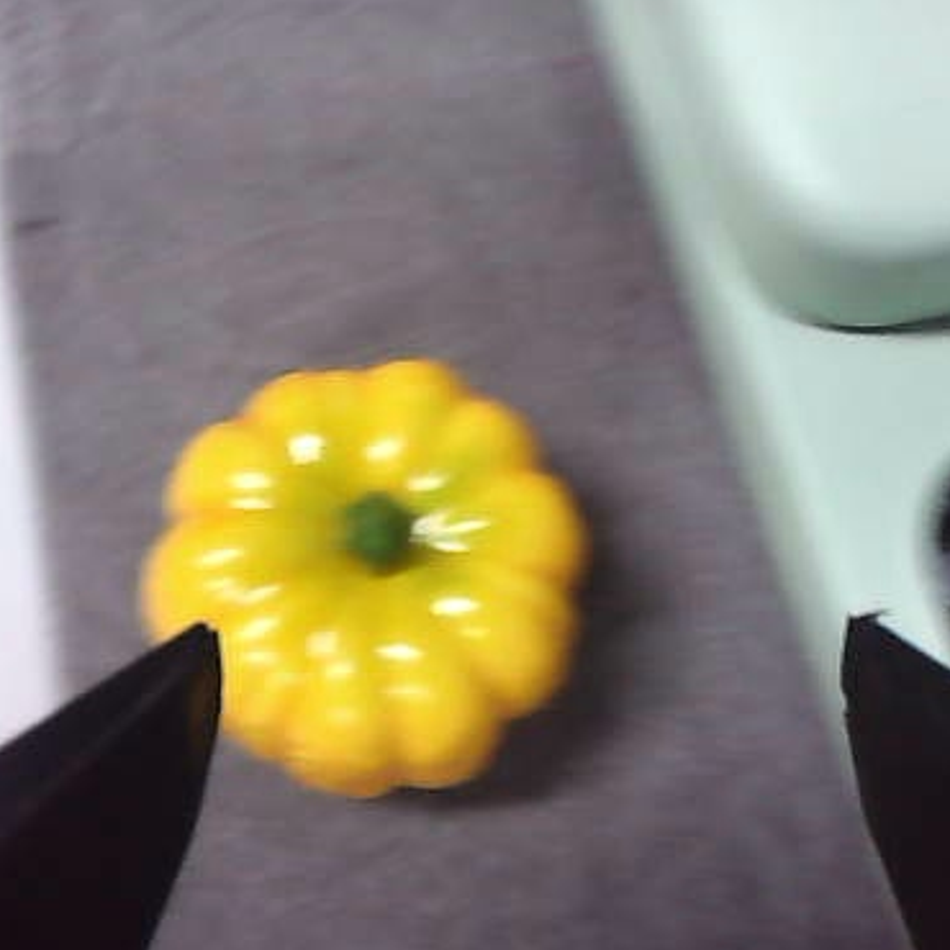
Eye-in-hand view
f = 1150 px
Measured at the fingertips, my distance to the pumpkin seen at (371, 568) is 8.8 centimetres.
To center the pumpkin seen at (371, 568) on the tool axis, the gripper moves 2.9 centimetres to the left and 3.3 centimetres down.
